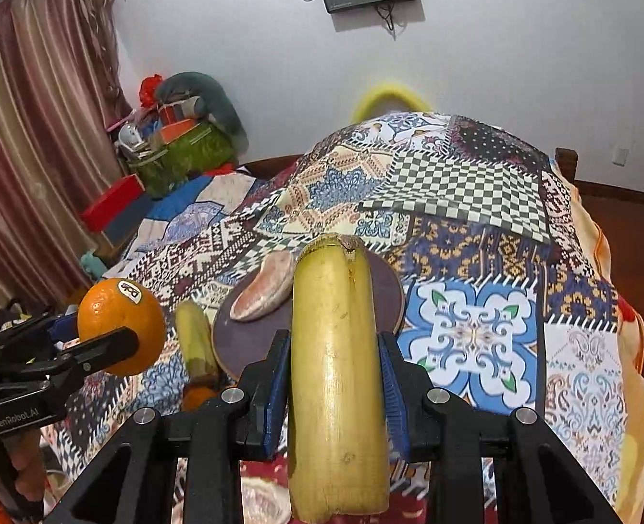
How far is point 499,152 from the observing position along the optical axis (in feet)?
1.487

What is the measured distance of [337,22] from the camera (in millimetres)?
1046

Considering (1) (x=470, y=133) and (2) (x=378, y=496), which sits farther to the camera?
(1) (x=470, y=133)

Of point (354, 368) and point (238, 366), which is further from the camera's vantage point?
point (238, 366)

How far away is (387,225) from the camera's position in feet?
1.263

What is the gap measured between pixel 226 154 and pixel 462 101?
53.41 inches

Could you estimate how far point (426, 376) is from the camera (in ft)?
0.288

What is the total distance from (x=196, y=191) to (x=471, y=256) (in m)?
1.045

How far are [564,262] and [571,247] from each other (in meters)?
0.042

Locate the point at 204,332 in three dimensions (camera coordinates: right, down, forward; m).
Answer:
(-0.121, 0.072, 0.286)

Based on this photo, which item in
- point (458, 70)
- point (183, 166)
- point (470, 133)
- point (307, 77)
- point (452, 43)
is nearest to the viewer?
point (470, 133)

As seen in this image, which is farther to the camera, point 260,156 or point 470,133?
point 260,156

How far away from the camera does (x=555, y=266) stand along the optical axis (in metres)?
0.279

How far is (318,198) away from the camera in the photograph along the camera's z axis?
0.508 metres

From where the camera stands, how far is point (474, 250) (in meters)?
0.297

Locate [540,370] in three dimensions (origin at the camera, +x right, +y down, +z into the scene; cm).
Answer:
(18.5, 9.1, 19.0)

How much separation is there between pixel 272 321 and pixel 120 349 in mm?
178

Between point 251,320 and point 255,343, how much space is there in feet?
0.107

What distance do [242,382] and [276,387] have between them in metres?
0.011

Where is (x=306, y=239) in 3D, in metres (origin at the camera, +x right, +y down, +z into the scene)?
(-0.023, -0.033, 0.430)

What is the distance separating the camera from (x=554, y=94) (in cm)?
87.3

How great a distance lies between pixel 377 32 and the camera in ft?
3.379

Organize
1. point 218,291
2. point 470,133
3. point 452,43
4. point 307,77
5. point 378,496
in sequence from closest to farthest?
point 378,496
point 218,291
point 470,133
point 452,43
point 307,77
